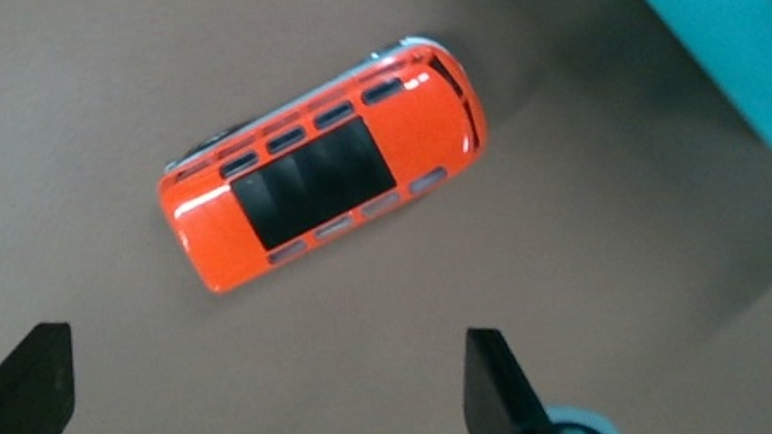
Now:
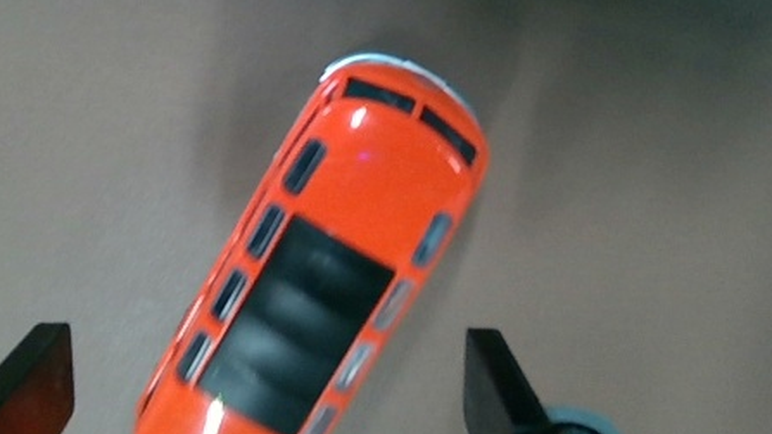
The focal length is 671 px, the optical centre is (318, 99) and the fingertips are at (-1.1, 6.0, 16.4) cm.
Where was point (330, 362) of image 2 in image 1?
[324, 216]
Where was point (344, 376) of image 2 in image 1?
[324, 229]
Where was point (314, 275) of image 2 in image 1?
[349, 159]
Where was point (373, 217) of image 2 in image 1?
[403, 145]
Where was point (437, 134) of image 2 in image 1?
[467, 120]
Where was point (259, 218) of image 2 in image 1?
[334, 106]
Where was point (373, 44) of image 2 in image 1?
[444, 41]
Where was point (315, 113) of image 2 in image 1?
[402, 62]
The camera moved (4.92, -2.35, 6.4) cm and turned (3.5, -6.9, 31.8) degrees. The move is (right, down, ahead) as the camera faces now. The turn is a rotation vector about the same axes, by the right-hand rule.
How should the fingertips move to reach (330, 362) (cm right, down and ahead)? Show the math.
Same point in image 1: (324, 216)
Lens distortion: small
Without the rotation = (324, 216) rotated by (-3.5, 6.9, -31.8) degrees = (476, 215)
Parallax in y = 215 - 362 = -147 px
Pixels from centre = 215 - 99 = 116 px
Depth = (focal length · move down - pixels from centre · move ahead) / parallax = (671 · (-2.35) - 116 · 6.4) / (-147) = (-1576.85 - 742.4) / (-147) = -2319.25 / (-147) = 15.8 cm
Right of the camera = (x - centre x) · depth / focal length = (330 - 318) · 15.8 / 671 = 0.3 cm
Down from the camera = (y - centre y) · depth / focal length = (362 - 99) · 15.8 / 671 = 6.2 cm
Offset = (right, down, depth) - fingertips = (0.3, 6.2, 15.8) - (-1.1, 6.0, 16.4) = (1.4, 0.2, -0.6) cm
Would the fingertips close on that exact spot? yes
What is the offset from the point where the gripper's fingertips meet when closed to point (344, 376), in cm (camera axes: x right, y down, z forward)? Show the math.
Same point in image 1: (324, 229)
Lens distortion: small
Without the rotation = (324, 229) rotated by (-3.5, 6.9, -31.8) degrees = (483, 227)
Parallax in y = 227 - 376 = -149 px
Pixels from centre = 227 - 99 = 128 px
Depth = (focal length · move down - pixels from centre · move ahead) / parallax = (671 · (-2.35) - 128 · 6.4) / (-149) = (-1576.85 - 819.2) / (-149) = -2396.05 / (-149) = 16.1 cm
Right of the camera = (x - centre x) · depth / focal length = (344 - 318) · 16.1 / 671 = 0.6 cm
Down from the camera = (y - centre y) · depth / focal length = (376 - 99) · 16.1 / 671 = 6.6 cm
Offset = (right, down, depth) - fingertips = (0.6, 6.6, 16.1) - (-1.1, 6.0, 16.4) = (1.7, 0.6, -0.3) cm
Would the fingertips close on that exact spot? yes
